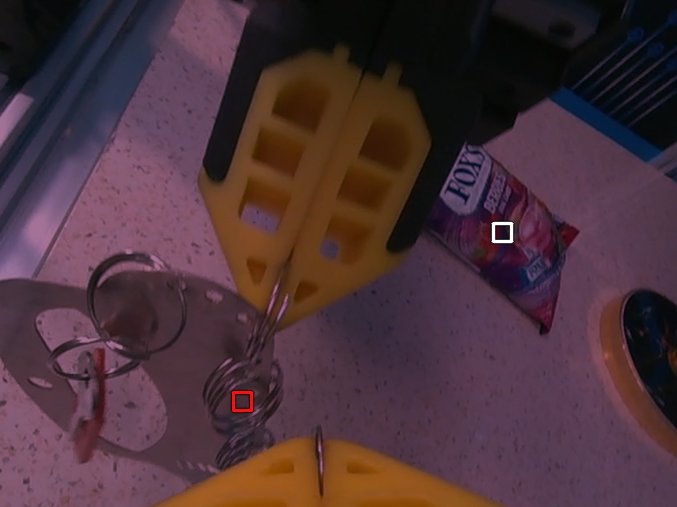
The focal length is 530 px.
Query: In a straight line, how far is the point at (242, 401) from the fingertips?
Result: It's 0.05 m.
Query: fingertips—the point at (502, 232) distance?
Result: Distance is 0.36 m.
